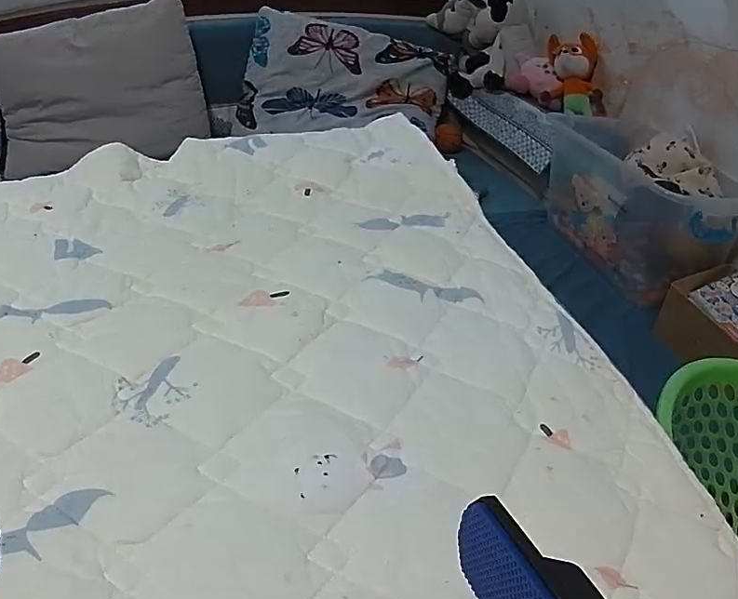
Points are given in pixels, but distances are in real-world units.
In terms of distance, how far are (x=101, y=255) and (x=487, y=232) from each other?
345 millimetres

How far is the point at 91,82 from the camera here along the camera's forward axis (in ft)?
4.48

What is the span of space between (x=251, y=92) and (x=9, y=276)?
129.8cm

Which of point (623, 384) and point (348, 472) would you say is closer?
point (348, 472)

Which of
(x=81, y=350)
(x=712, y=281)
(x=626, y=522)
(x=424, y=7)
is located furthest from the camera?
(x=424, y=7)

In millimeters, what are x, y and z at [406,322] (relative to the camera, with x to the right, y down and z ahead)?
(26, 16, 399)

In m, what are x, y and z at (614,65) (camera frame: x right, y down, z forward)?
(0.679, -0.608, 1.331)

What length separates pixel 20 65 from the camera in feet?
4.27

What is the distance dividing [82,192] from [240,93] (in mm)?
1172

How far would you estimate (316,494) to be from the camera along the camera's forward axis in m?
0.27

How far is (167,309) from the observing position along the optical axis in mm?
385

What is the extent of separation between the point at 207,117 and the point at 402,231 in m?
1.24

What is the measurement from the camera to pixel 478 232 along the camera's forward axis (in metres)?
0.53

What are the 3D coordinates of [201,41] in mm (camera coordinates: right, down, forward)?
(-451, -770, 1516)

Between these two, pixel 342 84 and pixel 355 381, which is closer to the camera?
pixel 355 381

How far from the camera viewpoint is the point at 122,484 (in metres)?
0.26

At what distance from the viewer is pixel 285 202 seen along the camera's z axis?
541 millimetres

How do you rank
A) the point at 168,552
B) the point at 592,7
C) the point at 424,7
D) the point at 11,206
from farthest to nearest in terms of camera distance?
the point at 424,7 > the point at 592,7 > the point at 11,206 > the point at 168,552

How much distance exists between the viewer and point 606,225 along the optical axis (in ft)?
3.56

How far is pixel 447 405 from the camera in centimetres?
33.6

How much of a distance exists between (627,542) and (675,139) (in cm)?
102.5

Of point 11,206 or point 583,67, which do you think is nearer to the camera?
point 11,206

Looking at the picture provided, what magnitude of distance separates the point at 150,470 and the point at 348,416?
0.11 m
